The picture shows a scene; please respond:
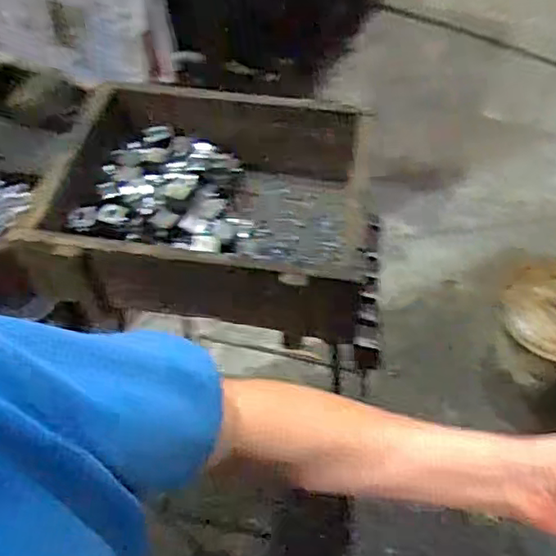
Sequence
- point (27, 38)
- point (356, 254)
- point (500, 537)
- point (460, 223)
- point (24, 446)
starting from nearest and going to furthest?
1. point (24, 446)
2. point (356, 254)
3. point (500, 537)
4. point (27, 38)
5. point (460, 223)

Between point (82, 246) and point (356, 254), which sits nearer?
point (82, 246)

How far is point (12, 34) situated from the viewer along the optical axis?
62.55 inches

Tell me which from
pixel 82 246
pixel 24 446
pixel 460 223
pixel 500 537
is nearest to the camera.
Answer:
pixel 24 446

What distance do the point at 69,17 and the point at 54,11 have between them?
0.126 ft

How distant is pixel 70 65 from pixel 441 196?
1.183 meters

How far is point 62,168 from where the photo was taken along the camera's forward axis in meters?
1.882

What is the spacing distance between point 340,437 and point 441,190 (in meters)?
1.711

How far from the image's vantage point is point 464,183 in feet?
6.530

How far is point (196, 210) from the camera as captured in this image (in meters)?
0.808

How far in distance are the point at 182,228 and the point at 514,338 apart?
883 millimetres

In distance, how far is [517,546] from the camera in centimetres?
124.0

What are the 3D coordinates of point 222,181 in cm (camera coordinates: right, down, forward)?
(-7.8, -13.5, 87.1)

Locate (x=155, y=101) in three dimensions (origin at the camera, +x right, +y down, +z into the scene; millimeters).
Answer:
(-324, -467, 1653)

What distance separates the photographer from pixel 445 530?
127.8cm

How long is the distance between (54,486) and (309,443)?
210 millimetres

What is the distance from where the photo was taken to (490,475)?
1.341 feet

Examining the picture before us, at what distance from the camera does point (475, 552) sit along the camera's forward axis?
1.261 m

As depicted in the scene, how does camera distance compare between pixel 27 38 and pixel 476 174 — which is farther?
pixel 476 174

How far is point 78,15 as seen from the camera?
152.9 centimetres

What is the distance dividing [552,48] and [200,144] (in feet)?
6.969

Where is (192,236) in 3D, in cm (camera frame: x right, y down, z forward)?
(-10.7, -5.2, 78.1)
